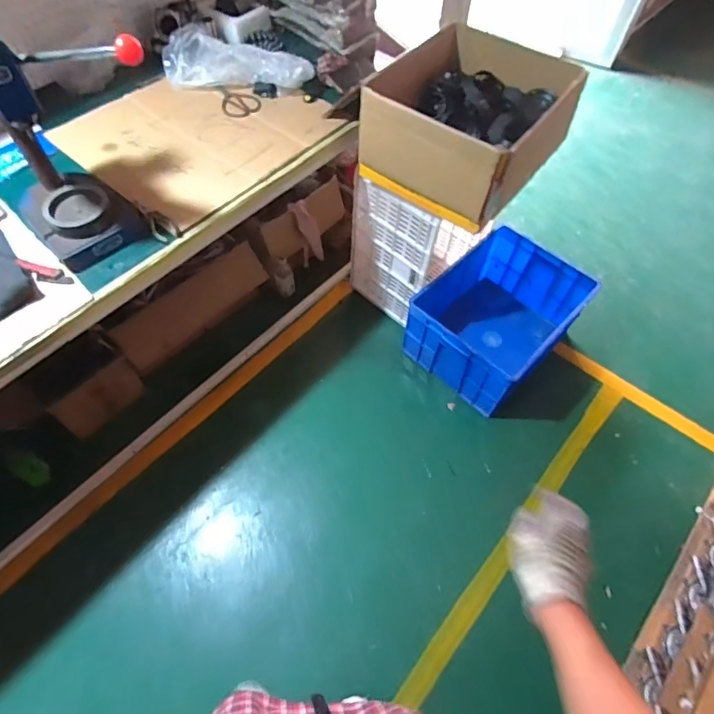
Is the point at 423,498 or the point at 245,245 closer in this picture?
the point at 423,498

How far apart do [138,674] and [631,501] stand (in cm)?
146.6

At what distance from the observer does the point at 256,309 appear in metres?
1.799

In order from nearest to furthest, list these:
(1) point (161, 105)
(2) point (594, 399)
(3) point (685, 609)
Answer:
(3) point (685, 609)
(1) point (161, 105)
(2) point (594, 399)

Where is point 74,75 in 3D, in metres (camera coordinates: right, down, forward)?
(-0.792, -0.790, 1.322)

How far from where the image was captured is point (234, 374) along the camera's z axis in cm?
158.7

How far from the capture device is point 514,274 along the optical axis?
1845 mm

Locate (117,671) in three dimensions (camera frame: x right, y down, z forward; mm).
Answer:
(-608, 800, 1199)

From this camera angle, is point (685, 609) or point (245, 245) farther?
point (245, 245)

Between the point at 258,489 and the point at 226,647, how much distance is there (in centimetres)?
42.3

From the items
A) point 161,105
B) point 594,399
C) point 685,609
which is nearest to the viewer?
point 685,609

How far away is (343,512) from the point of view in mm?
1419

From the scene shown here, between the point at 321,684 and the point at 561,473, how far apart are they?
90.0 centimetres

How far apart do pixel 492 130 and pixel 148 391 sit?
4.465 feet

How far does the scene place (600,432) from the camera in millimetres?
1572

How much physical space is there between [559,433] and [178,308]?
1330mm

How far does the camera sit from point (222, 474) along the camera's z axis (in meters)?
1.493

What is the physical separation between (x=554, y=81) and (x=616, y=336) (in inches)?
38.03

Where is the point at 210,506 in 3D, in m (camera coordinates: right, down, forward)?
(-0.448, 0.455, 1.438)

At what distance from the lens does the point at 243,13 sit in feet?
4.913

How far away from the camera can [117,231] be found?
1.014 meters

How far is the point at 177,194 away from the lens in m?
1.114
